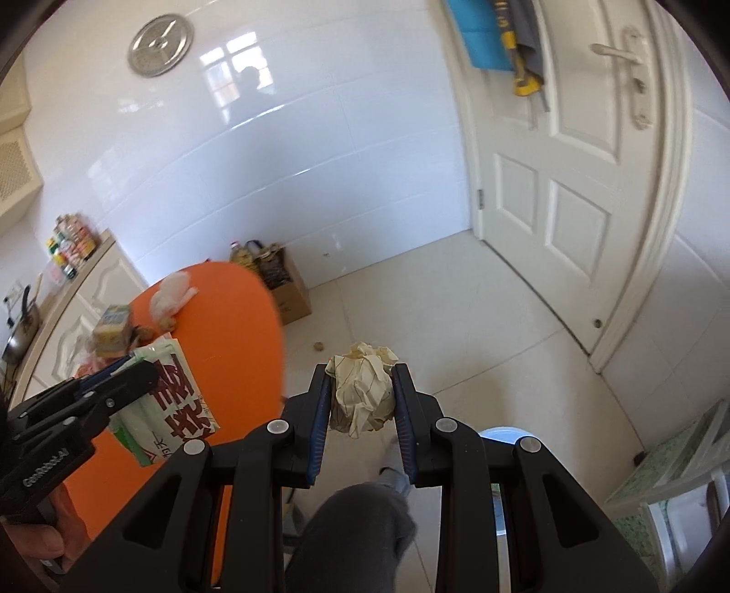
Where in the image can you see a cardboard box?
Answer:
(288, 296)
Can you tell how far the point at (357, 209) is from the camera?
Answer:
about 50.6 in
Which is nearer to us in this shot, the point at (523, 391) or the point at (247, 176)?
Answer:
the point at (523, 391)
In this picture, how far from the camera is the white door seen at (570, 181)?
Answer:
about 24.4 in
